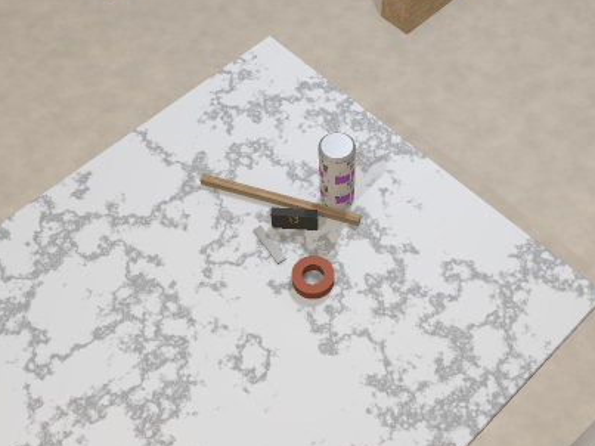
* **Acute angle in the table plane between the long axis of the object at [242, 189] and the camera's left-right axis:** 19°
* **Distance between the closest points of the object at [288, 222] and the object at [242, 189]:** 0.013 m
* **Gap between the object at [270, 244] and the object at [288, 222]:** 0.012 m
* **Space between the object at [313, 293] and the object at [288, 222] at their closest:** 0.053 m
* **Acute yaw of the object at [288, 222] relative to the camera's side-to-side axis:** 6°
